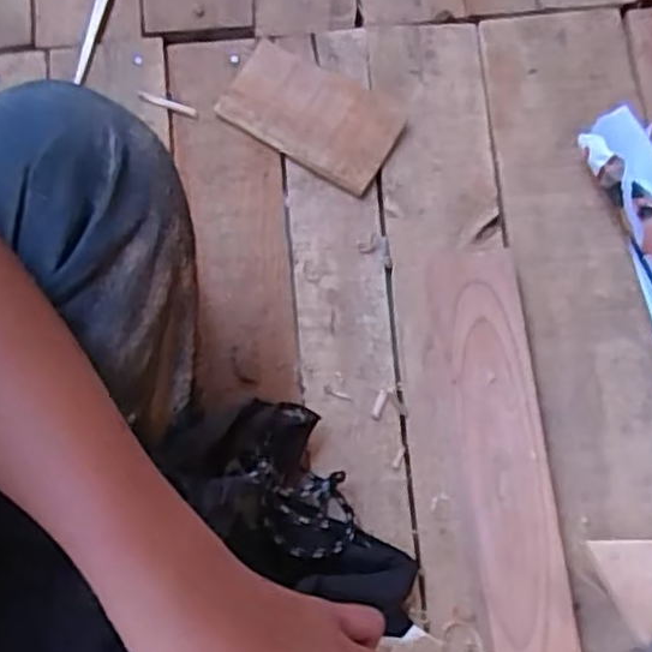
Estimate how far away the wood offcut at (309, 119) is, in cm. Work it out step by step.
Opposite edges: (238, 69), (388, 158)
Actual span ≈ 13.7 cm
Span in pixels = √((388 − 238)² + (158 − 69)²) = 174 px
Focal length ≈ 810 px
Distance from the camera = focal length × actual span ÷ span in pixels = 810 × 13.7 ÷ 174 = 63.8 cm
